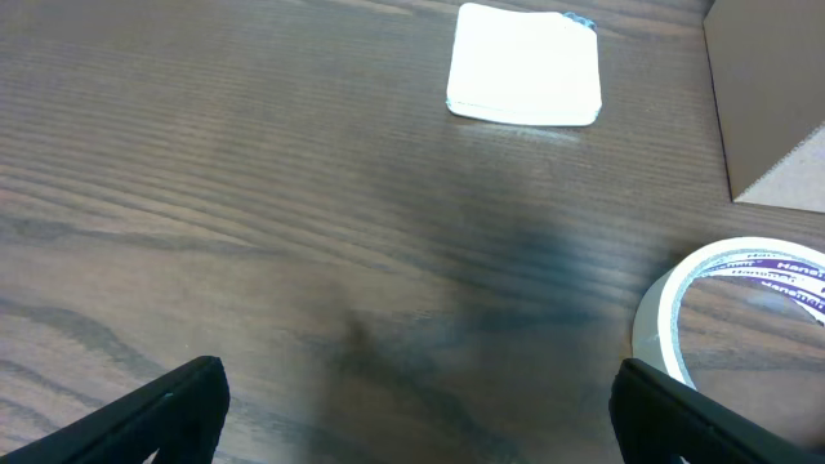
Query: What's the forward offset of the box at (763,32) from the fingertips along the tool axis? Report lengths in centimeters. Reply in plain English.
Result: 14.4 centimeters along the approach axis.
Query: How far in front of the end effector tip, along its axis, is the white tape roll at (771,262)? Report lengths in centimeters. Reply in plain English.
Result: About 7.2 centimeters.
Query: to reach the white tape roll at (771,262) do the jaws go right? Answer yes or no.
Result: yes
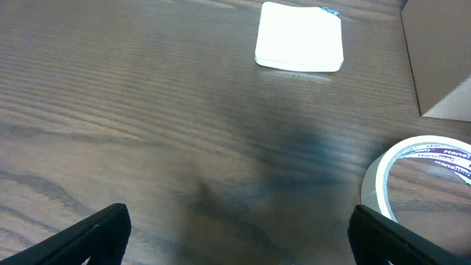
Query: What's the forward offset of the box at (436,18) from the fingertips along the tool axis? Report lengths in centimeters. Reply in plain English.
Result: 14.4 centimeters along the approach axis.
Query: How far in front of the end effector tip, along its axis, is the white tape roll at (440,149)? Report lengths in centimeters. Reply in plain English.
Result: About 7.2 centimeters.
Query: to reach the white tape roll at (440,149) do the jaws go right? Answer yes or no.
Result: yes
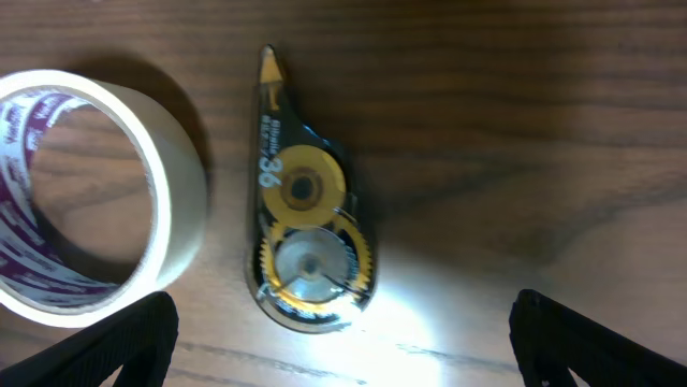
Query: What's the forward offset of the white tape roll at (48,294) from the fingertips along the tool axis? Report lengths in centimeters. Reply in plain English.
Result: 3.1 centimeters along the approach axis.
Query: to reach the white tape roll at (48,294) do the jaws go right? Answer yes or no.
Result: no
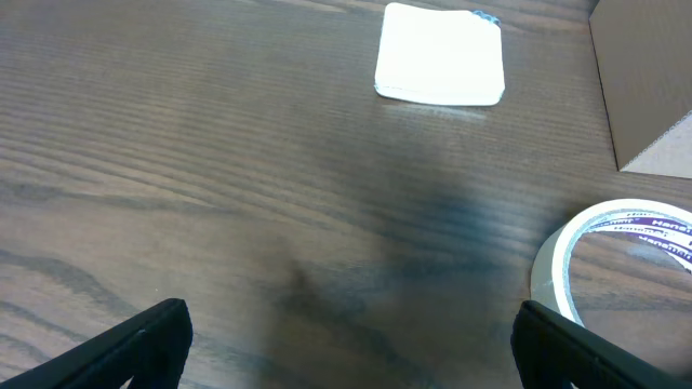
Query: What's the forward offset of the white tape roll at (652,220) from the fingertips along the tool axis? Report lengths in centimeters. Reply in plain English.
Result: 7.2 centimeters along the approach axis.
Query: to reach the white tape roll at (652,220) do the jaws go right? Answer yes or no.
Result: yes
